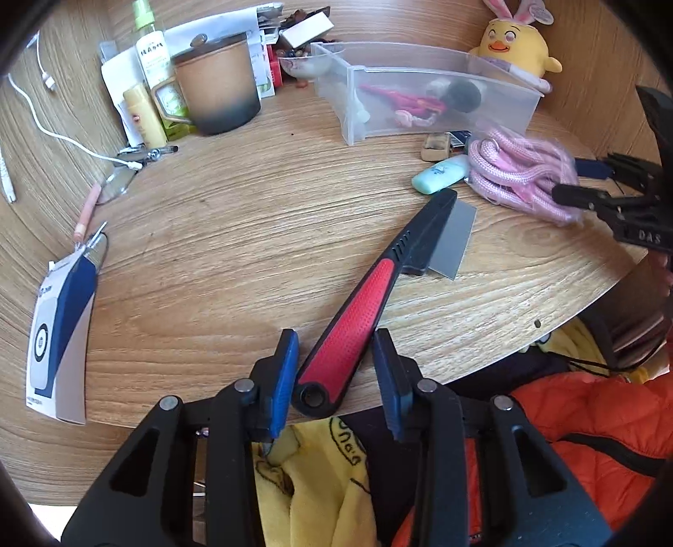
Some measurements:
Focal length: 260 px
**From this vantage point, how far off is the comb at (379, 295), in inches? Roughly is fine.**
5 inches

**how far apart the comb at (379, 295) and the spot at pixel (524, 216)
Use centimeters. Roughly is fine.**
15 centimeters

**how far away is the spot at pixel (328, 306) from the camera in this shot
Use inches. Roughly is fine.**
5 inches

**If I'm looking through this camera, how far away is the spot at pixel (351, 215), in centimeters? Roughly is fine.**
17 centimeters

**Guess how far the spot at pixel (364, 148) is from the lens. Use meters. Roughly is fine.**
0.22 meters

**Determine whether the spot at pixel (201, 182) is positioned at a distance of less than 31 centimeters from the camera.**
yes

